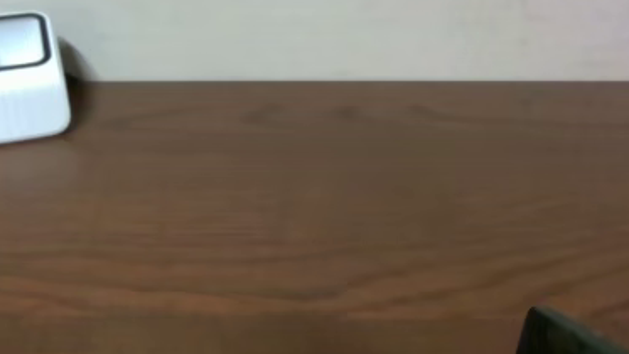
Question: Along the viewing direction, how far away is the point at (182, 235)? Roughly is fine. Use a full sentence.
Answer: From the viewpoint of this photo, the point at (182, 235) is 372mm away.

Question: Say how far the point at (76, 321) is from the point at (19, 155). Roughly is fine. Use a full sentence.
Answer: The distance separating the point at (76, 321) and the point at (19, 155) is roughly 211mm.

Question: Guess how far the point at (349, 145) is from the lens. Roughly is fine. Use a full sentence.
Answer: The camera sees the point at (349, 145) at a depth of 489mm.

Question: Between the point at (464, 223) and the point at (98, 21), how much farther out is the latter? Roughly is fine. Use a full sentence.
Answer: Along the depth axis, the point at (98, 21) lies beyond the point at (464, 223) by 140mm.

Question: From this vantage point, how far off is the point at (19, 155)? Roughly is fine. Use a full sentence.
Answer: From where the picture was taken, the point at (19, 155) is about 442mm away.

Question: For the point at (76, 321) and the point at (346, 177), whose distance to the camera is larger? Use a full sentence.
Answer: For the point at (76, 321) versus the point at (346, 177), the deeper object is the point at (346, 177).

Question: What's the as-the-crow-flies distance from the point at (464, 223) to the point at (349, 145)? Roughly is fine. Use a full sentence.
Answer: The vector from the point at (464, 223) to the point at (349, 145) has a length of 126mm.

